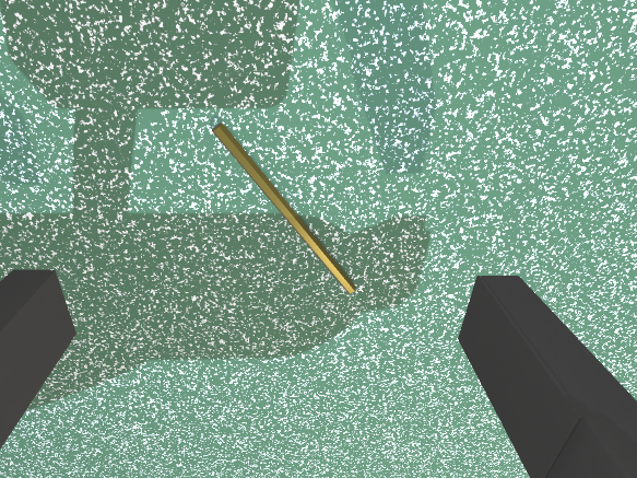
**Question:** What depth would a depth sensor at the camera report for the spot at pixel (138,466)? (Unit: inches)
**Answer:** approx. 8.1 inches

**Question:** What's the distance from my viewpoint to the spot at pixel (483,77)? (Unit: inches)
**Answer:** approx. 4.5 inches

**Question:** Which one is deeper in the image, the spot at pixel (362,406) or the spot at pixel (413,86)?
**Answer:** the spot at pixel (362,406)

**Question:** Is the spot at pixel (68,156) farther from the camera than the spot at pixel (590,268)? Return a boolean.
**Answer:** false

**Question:** Is the spot at pixel (400,207) more distant from the camera than 12 inches? Return a boolean.
**Answer:** false

**Question:** Give an estimate of the distance between the spot at pixel (483,77) and the spot at pixel (68,156). (Unit: inches)
**Answer:** approx. 4.9 inches

